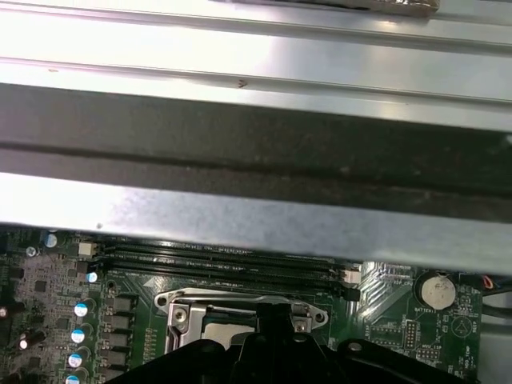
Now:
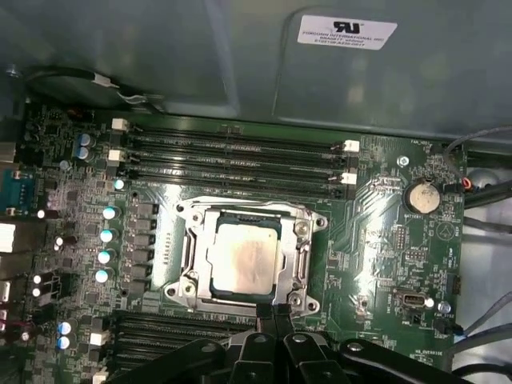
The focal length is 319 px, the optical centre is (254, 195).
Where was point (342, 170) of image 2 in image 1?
[344, 263]
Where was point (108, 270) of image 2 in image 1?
[81, 371]
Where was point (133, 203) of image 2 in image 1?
[109, 295]
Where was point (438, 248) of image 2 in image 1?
[454, 346]
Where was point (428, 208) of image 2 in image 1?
[442, 304]
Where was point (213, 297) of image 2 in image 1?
out of view
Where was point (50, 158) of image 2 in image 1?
[15, 242]
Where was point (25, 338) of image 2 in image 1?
out of view
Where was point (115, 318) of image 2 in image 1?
out of view
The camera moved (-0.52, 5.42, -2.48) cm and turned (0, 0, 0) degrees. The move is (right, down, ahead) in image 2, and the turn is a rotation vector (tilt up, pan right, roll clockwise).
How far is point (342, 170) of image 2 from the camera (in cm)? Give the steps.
Match in image 1: (344, 263)
Lens distortion: small
Without the rotation = (344, 263) rotated by (0, 0, 0) degrees = (344, 263)
Parallax in y = 263 - 170 = 93 px
Pixels from centre = 263 - 195 = 68 px
Depth = (focal length × move down - pixels from centre × move ahead) / parallax = (319 × 5.42 - 68 × (-2.48)) / 93 = (1728.98 - (-168.64)) / 93 = 1897.62 / 93 = 20.4 cm
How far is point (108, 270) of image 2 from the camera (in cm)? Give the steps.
Match in image 1: (81, 371)
Lens distortion: small
Without the rotation = (81, 371) rotated by (0, 0, 0) degrees = (81, 371)
Parallax in y = 371 - 270 = 101 px
Pixels from centre = 371 - 195 = 176 px
Depth = (focal length × move down - pixels from centre × move ahead) / parallax = (319 × 5.42 - 176 × (-2.48)) / 101 = (1728.98 - (-436.48)) / 101 = 2165.46 / 101 = 21.4 cm
